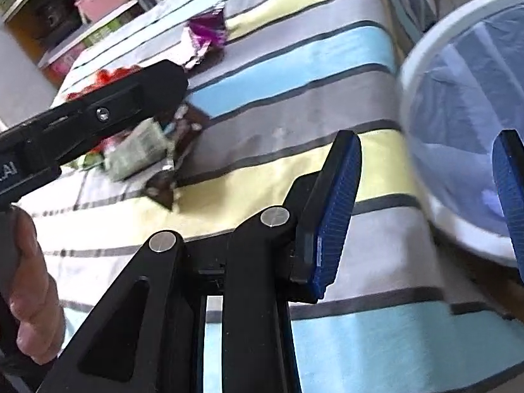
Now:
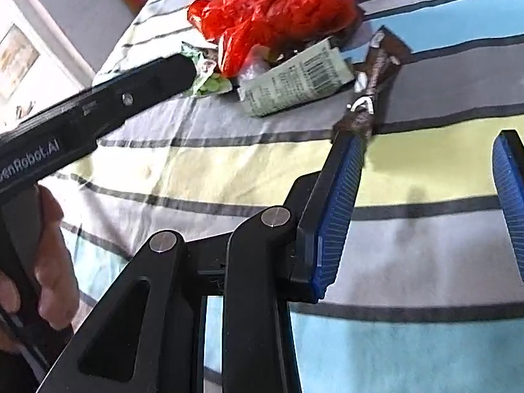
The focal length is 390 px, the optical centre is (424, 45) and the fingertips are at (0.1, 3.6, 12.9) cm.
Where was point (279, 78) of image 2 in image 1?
[126, 149]
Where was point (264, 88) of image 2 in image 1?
[119, 158]
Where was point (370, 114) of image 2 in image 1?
[171, 172]
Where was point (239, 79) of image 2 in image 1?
[105, 153]
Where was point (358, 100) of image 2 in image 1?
[166, 162]
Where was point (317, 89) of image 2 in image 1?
[149, 155]
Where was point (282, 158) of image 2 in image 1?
[132, 211]
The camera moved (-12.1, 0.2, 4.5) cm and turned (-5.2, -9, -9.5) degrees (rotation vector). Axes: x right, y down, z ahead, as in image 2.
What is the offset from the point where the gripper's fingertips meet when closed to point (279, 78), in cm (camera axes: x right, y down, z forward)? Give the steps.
Match in image 1: (126, 149)
Lens distortion: too large to triangulate
Estimated depth ≈ 24.6 cm
Right of the camera ≈ -9.6 cm
Down from the camera ≈ 2.2 cm
From the fingertips = (right, down, depth) - fingertips = (-9.6, 2.2, 24.6) - (0.1, 3.6, 12.9) = (-9.7, -1.4, 11.7) cm
Between the fingers? no
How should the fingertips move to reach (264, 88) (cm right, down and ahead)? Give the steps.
Match in image 1: (119, 158)
Lens distortion: too large to triangulate
Estimated depth ≈ 24.5 cm
Right of the camera ≈ -10.7 cm
Down from the camera ≈ 2.9 cm
From the fingertips = (right, down, depth) - fingertips = (-10.7, 2.9, 24.5) - (0.1, 3.6, 12.9) = (-10.8, -0.7, 11.6) cm
Between the fingers? no
